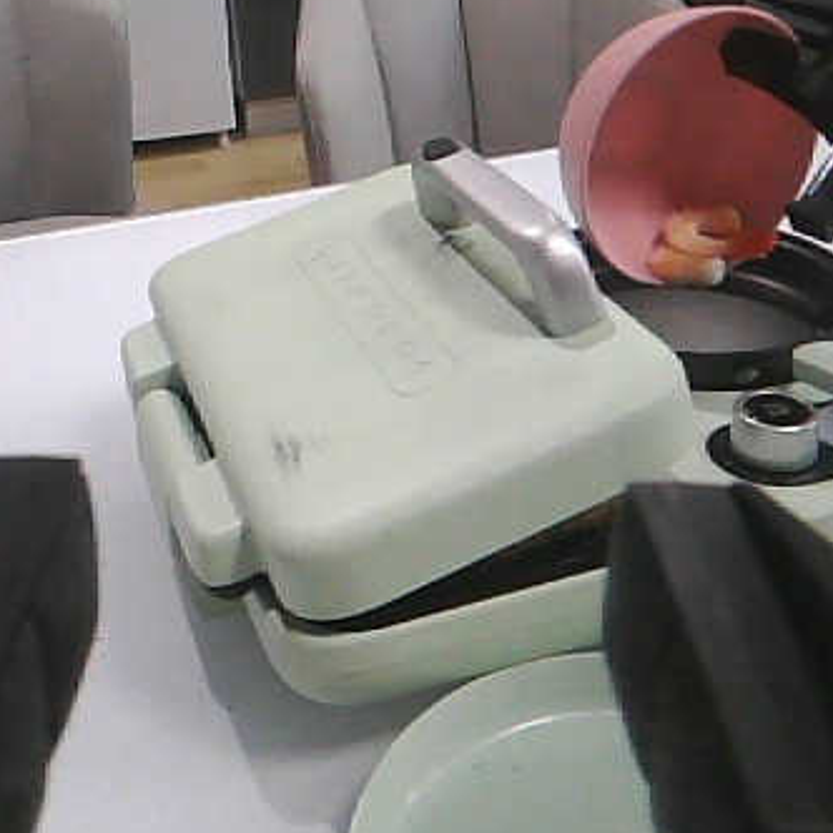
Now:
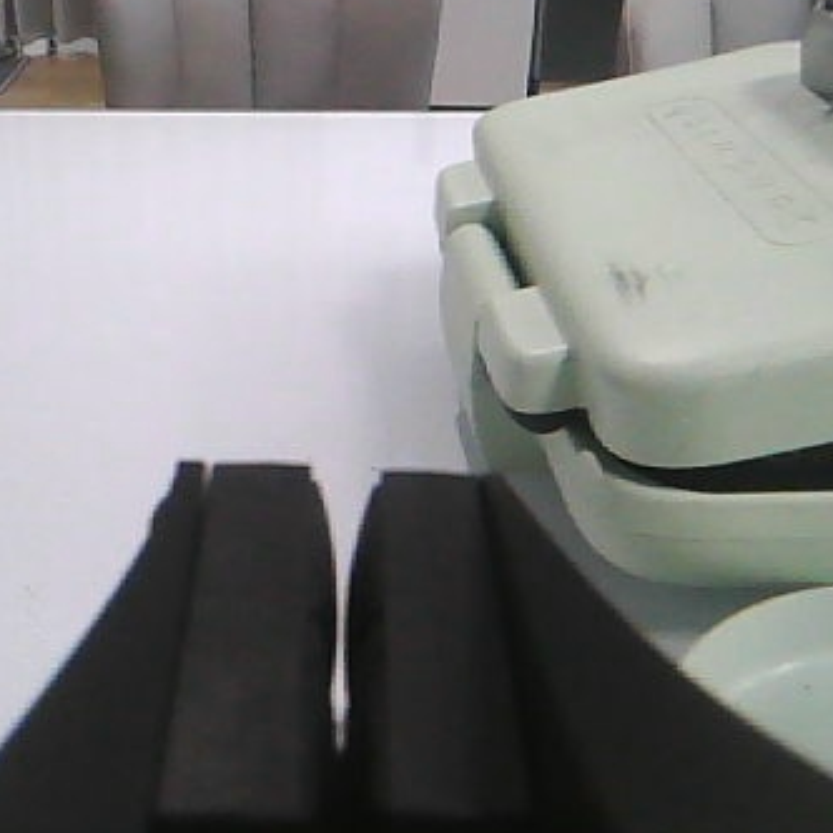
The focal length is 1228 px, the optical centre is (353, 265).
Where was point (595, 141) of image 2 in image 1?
[253, 295]
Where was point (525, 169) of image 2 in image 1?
[197, 331]
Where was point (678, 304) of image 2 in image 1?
[326, 470]
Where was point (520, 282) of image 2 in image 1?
[205, 445]
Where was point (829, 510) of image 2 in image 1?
[472, 619]
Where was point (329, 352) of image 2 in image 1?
hidden
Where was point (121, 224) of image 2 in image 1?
out of view
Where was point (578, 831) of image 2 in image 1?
on the gripper
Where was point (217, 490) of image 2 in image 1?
on the gripper
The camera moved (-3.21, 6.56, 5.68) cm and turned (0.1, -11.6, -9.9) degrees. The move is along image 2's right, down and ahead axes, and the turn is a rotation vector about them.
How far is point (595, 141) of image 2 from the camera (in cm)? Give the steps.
Same point in image 1: (253, 295)
Lens distortion: small
Without the rotation = (253, 295) rotated by (-0.1, 11.6, 9.9) degrees = (497, 301)
Parallax in y = 301 - 141 = 160 px
Pixels from centre = 301 - 265 = 36 px
Depth = (focal length * move down - pixels from centre * move ahead) / parallax = (1228 * 6.56 - 36 * 5.68) / 160 = (8055.68 - 204.48) / 160 = 7851.2 / 160 = 49.1 cm
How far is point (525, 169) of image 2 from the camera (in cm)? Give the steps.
Same point in image 1: (197, 331)
Lens distortion: small
Without the rotation = (197, 331) rotated by (-0.1, 11.6, 9.9) degrees = (436, 327)
Parallax in y = 327 - 169 = 158 px
Pixels from centre = 327 - 265 = 62 px
Depth = (focal length * move down - pixels from centre * move ahead) / parallax = (1228 * 6.56 - 62 * 5.68) / 158 = (8055.68 - 352.16) / 158 = 7703.52 / 158 = 48.8 cm
